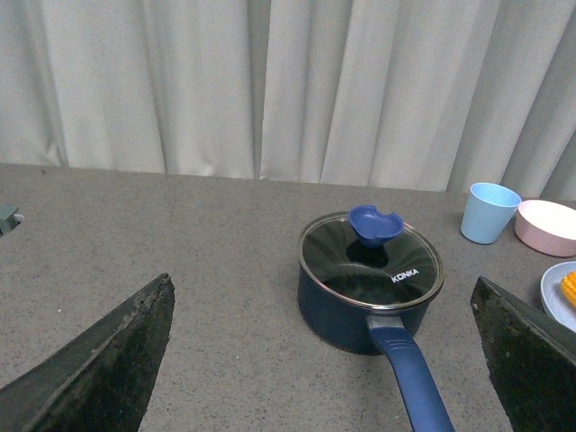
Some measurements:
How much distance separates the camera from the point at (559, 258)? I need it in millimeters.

583 millimeters.

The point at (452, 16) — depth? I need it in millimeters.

Looks like 570 millimeters.

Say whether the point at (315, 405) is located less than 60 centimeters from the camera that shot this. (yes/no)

yes

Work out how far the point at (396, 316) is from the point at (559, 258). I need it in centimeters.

About 40.5 centimeters.

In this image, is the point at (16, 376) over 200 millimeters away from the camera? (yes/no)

yes

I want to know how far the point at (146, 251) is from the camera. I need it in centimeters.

Around 53.3 centimeters.

